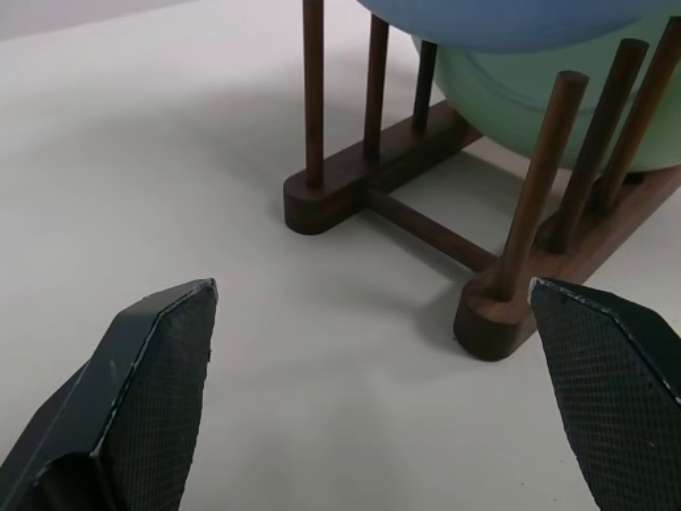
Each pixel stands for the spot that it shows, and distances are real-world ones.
Estimate the distance that separates the point at (282, 192) and the point at (383, 0). No need to be exact. Spell it out. -> one hundred thirteen millimetres
Roughly how far is the point at (676, 32) from the point at (639, 153) in the actual scene? No need to be exact. Spell it out. -> fifty-one millimetres
Distance from the point at (399, 407) to the point at (397, 174)? No need to be exact. Spell it out. -> one hundred thirty millimetres
Which has more distance from the camera: the point at (639, 153) or the point at (282, 192)? -> the point at (282, 192)
Please tell me the depth of the point at (441, 61) as seen from the camera. No need to be exact. Spell it out. -> two hundred fifty-seven millimetres
Is distance camera to the point at (399, 407) smaller than 100 millimetres? Reply YES or NO. -> NO
Please report the distance between the lens and the point at (383, 0). No need to be exact. Spell it out. -> one hundred sixty-four millimetres
